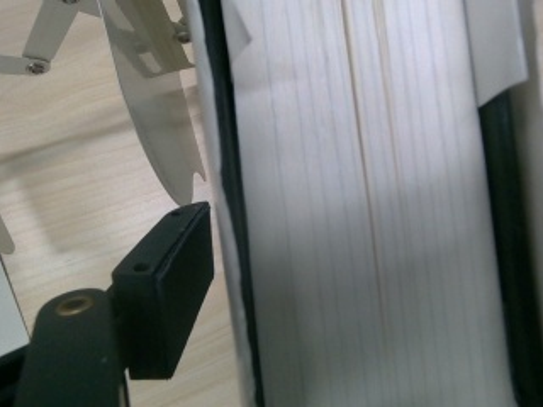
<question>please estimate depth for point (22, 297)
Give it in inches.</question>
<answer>9.5</answer>
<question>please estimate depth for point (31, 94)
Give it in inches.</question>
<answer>10.1</answer>
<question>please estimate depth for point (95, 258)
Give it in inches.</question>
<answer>9.7</answer>
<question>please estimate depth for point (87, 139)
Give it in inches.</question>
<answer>10.0</answer>
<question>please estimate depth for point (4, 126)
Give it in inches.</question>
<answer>9.9</answer>
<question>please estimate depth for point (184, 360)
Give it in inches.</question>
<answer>9.5</answer>
